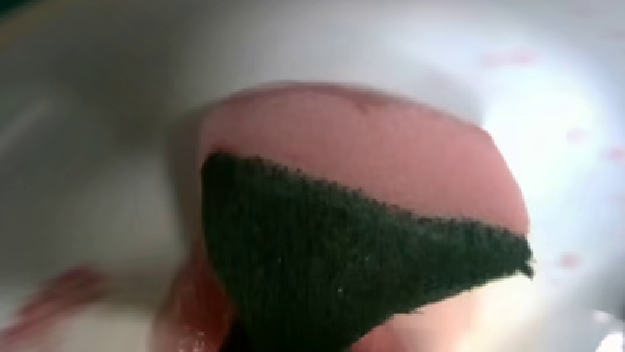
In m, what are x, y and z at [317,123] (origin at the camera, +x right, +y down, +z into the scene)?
(0.001, -0.009, 0.079)

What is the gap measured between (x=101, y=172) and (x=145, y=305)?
1.12 inches

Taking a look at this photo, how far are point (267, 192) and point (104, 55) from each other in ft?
0.103

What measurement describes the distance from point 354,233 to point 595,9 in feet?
0.175

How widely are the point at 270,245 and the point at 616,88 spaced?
2.66 inches

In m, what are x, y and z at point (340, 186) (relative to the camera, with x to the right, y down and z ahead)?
(0.004, 0.002, 0.080)

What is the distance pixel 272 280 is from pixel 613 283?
8.8 cm

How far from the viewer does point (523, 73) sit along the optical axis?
86 mm

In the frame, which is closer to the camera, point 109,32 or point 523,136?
point 109,32

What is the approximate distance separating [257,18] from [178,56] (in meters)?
0.013

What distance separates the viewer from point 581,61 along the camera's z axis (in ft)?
0.283

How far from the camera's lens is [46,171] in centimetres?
7.3

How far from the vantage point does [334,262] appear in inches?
3.18

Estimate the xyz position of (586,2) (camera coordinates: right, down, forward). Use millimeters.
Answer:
(44, -28, 81)

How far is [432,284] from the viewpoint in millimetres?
90

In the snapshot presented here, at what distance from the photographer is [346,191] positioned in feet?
0.265

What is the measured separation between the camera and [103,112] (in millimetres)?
71

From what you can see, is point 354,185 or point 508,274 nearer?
point 354,185

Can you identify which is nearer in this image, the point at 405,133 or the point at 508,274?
the point at 405,133

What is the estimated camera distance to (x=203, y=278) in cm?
8.8

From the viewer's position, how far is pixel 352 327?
0.084 metres
